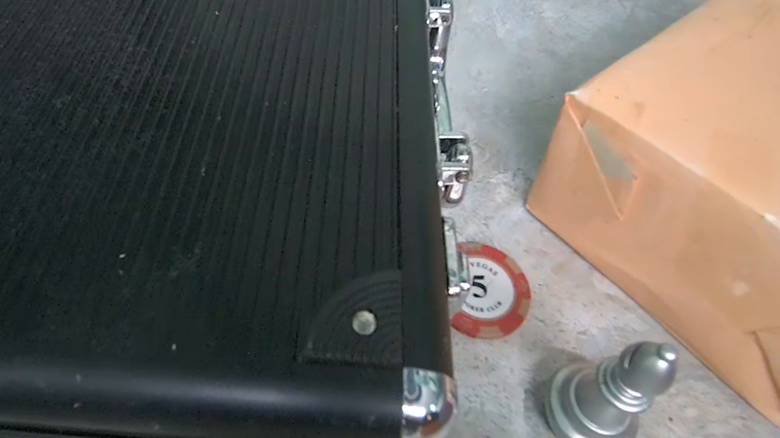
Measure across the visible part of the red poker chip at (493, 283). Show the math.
Physical size ≈ 3.7 cm
Edges: (489, 338), (497, 248)
Size in pixels = √((497 − 489)² + (338 − 248)²) = 90 px
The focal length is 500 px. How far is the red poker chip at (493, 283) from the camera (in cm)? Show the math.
Depth = focal length × physical size / size in pixels = 500 × 3.7 / 90 = 20.6 cm
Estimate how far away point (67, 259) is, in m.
0.137
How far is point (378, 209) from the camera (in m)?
0.147
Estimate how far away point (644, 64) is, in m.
0.185
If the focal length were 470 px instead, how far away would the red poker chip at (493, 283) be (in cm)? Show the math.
Depth = focal length × physical size / size in pixels = 470 × 3.7 / 90 = 19.3 cm
